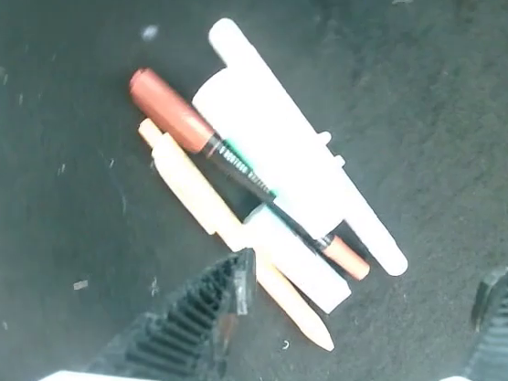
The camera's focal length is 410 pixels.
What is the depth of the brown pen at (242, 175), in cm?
19.0
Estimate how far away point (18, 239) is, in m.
0.202
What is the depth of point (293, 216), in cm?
19.0
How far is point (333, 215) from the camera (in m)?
0.189
